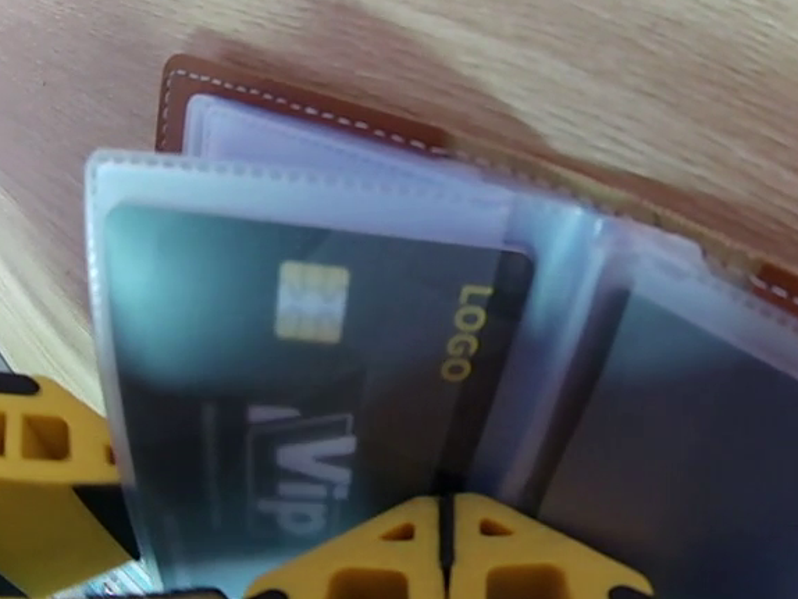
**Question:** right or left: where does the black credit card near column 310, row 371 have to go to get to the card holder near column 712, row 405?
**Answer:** right

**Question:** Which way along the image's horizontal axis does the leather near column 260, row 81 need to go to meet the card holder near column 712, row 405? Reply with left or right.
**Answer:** right

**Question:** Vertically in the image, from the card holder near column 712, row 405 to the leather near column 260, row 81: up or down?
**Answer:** up

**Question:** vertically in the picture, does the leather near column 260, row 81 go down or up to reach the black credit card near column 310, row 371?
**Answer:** down

